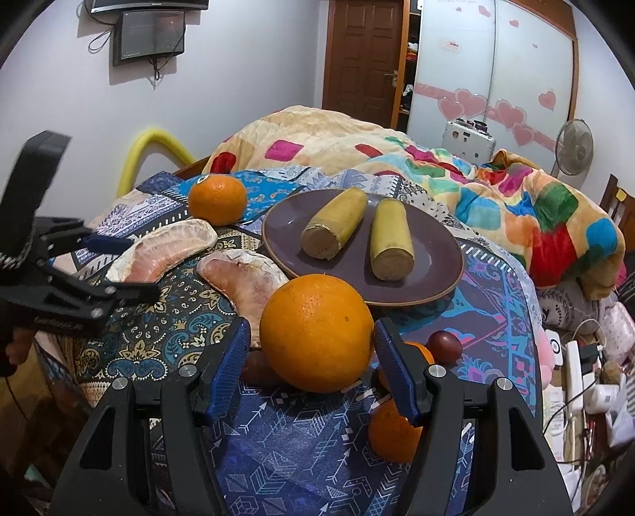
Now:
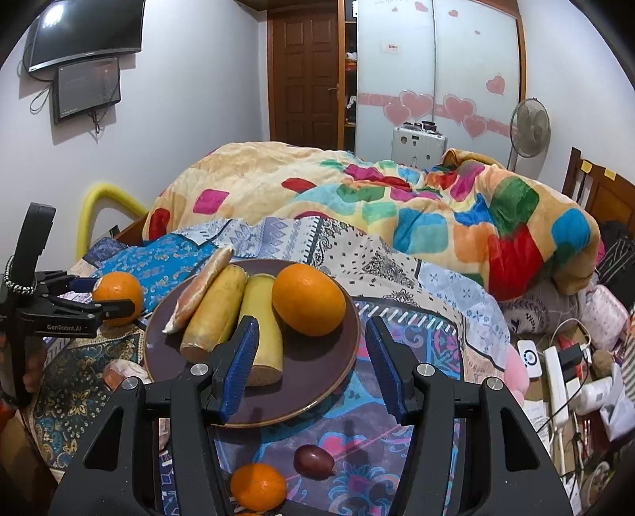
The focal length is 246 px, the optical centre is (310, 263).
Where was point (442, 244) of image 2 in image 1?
[496, 224]
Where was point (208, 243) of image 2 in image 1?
[289, 182]
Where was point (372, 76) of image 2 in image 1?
[430, 68]
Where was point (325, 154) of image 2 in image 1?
[387, 132]
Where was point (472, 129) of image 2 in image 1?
[520, 137]
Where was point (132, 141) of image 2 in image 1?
[190, 94]
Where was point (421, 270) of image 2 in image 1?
hidden
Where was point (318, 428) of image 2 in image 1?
[439, 324]
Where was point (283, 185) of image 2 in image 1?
[356, 147]
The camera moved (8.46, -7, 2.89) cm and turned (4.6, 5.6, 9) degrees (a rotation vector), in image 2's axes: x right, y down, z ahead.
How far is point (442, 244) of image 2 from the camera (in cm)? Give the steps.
In image 1: (496, 224)
Lens distortion: too large to triangulate
Estimated depth ≈ 43.2 cm
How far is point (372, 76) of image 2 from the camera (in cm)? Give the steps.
In image 1: (430, 68)
Lens distortion: too large to triangulate
Estimated depth ≈ 145.5 cm
